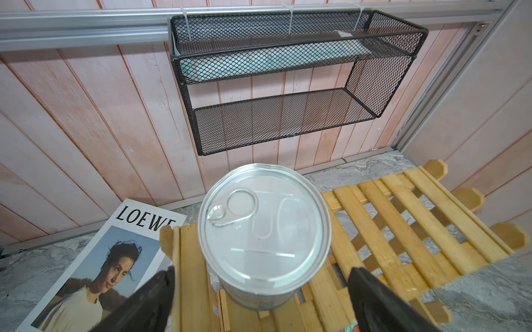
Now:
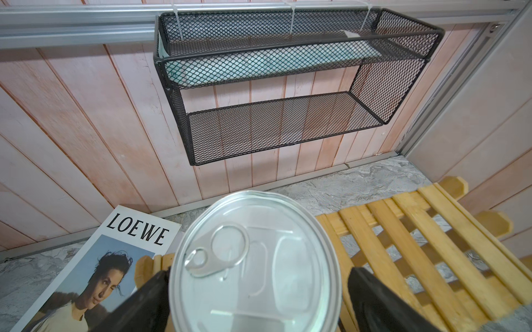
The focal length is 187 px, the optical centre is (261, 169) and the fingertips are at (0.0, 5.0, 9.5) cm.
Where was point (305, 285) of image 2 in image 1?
[303, 231]
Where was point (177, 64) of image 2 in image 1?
[190, 61]
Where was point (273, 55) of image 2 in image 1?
[274, 53]
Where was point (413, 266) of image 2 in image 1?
[398, 234]
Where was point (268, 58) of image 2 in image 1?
[270, 56]
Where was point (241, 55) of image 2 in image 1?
[245, 53]
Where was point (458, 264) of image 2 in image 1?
[436, 231]
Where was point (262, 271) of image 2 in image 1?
[268, 222]
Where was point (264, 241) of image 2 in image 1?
[269, 201]
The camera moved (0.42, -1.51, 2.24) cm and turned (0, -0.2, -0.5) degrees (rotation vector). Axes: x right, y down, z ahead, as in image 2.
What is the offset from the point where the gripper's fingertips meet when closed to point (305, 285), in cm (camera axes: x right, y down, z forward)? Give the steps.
Match in image 1: (303, 231)
Lens distortion: small
With the camera's turn undone = (303, 231) rotated by (0, 0.2, 0.5) degrees = (303, 231)
Parallax in y = 231 - 285 = -54 px
Pixels from centre = 231 - 169 = 62 px
Depth = (focal length · move down - pixels from centre · move ahead) / parallax = (187 · (-1.51) - 62 · 2.24) / (-54) = (-282.37 - 138.88) / (-54) = -421.25 / (-54) = 7.8 cm
Right of the camera ≈ 1.8 cm
Down from the camera ≈ 4.5 cm
Offset = (right, down, depth) - fingertips = (1.8, 4.5, 7.8) - (0.0, 5.0, 9.5) = (1.8, -0.5, -1.7) cm
Between the fingers? maybe
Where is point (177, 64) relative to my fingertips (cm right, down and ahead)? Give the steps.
Match in image 1: (190, 61)
Lens distortion: small
With the camera's turn undone = (190, 61) rotated by (0, 0.2, 0.5) degrees = (192, 61)
Parallax in x = 192 - 177 = 15 px
Pixels from centre = 192 - 261 = -69 px
Depth = (focal length · move right - pixels from centre · move ahead) / parallax = (187 · 0.42 - (-69) · 2.24) / 15 = (78.54 - (-154.56)) / 15 = 233.1 / 15 = 15.5 cm
Right of the camera ≈ -7.0 cm
Down from the camera ≈ -8.2 cm
Offset = (right, down, depth) - fingertips = (-7.0, -8.2, 15.5) - (0.0, 5.0, 9.5) = (-7.0, -13.2, 6.0) cm
Between the fingers? no
